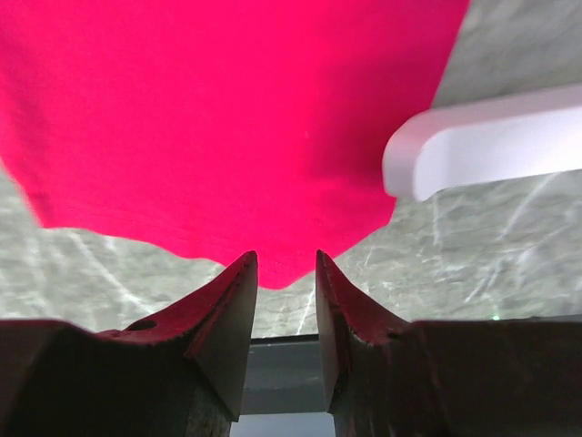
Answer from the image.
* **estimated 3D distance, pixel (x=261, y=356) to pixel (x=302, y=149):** 19 centimeters.
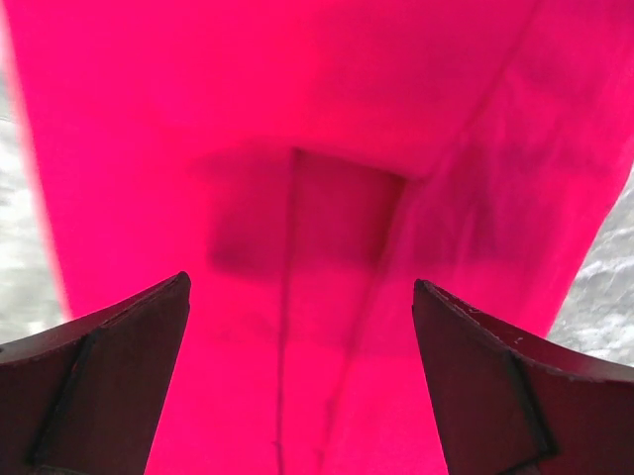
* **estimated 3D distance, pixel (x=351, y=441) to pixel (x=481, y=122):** 19 centimeters.
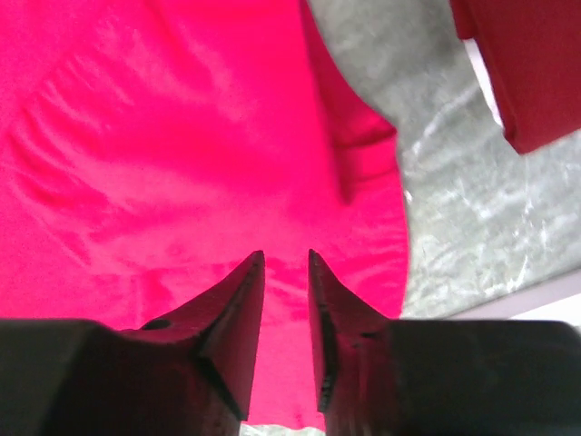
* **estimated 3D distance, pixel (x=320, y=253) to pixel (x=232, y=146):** 9 centimeters.
